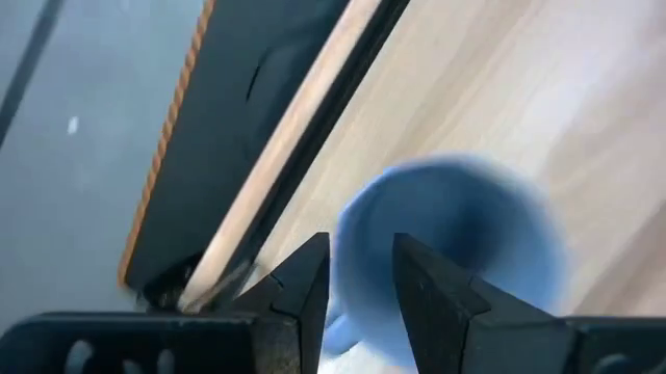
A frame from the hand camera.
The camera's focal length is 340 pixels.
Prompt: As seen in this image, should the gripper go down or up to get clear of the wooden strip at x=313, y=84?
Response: down

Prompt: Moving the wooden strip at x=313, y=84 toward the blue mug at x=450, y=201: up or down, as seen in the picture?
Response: down

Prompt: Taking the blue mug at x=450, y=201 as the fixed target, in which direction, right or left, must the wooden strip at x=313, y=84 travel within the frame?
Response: right

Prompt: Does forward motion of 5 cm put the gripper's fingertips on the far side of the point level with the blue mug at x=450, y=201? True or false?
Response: False.

